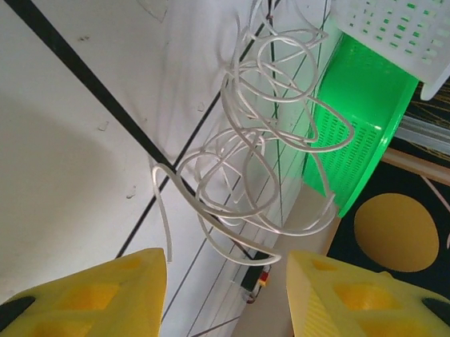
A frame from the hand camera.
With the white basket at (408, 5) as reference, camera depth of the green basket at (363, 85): farther.
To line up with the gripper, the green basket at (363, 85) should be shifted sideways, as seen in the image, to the left.
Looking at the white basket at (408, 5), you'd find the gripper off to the left in this shot.
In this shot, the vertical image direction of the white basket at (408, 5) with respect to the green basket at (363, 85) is up.
